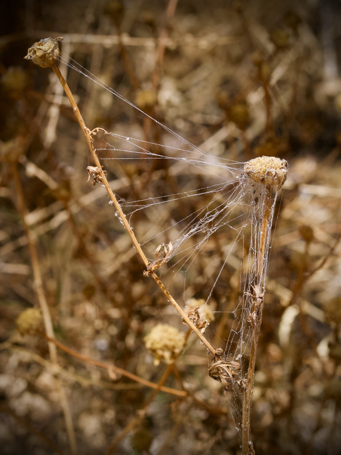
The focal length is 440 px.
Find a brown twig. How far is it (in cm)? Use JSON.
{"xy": [119, 209], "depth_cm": 10.3}
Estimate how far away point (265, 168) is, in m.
0.099
